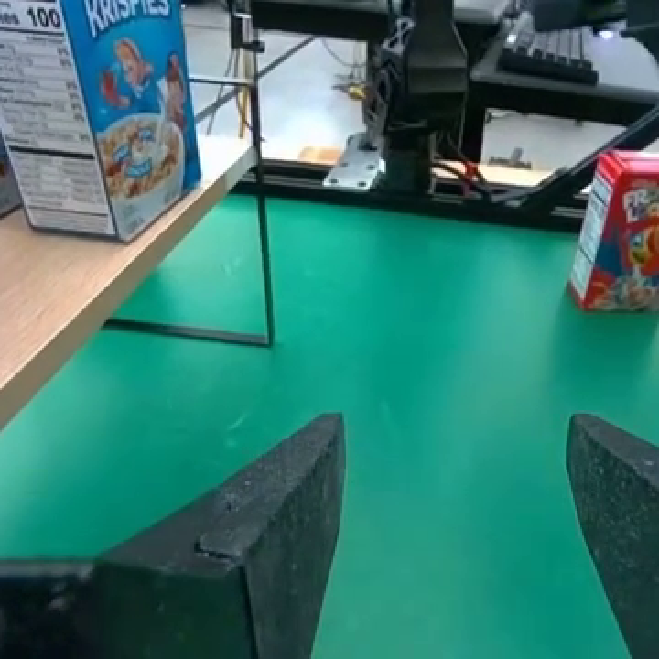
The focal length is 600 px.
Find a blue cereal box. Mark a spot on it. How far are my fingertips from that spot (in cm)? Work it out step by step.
Where the fingertips would meet: at (459, 438), depth: about 11.0 cm
Blue cereal box: at (83, 57), depth: about 19.4 cm
Forward = object depth - fingertip depth = 19.4 - 11.0 = 8.4 cm
Right of the fingertips: about -11.6 cm
Down from the fingertips: about -11.1 cm
Straight-line distance = sqrt(forward^2 + right^2 + down^2) = sqrt(8.4^2 + (-11.6)^2 + (-11.1)^2) = 18.1 cm
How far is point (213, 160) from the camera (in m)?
0.312
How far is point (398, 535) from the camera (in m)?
0.304
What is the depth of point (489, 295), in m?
0.502
